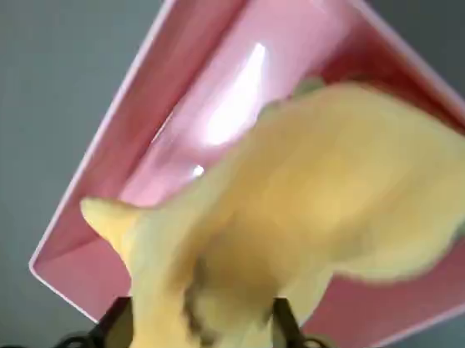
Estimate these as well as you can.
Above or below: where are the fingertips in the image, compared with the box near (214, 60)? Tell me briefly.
In the image, the fingertips are below the box near (214, 60).
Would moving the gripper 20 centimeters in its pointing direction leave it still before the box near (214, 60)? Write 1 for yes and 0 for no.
0
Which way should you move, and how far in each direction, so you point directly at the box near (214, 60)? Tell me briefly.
Just 0.1 centimeters right and 15.3 centimeters up.
